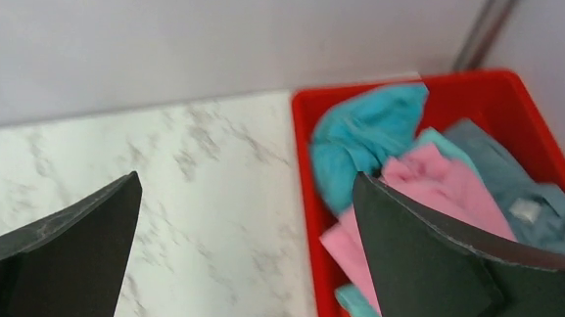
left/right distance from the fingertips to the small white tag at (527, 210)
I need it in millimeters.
It comes to 289mm to the right.
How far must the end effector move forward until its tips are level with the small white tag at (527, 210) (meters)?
Around 0.110m forward.
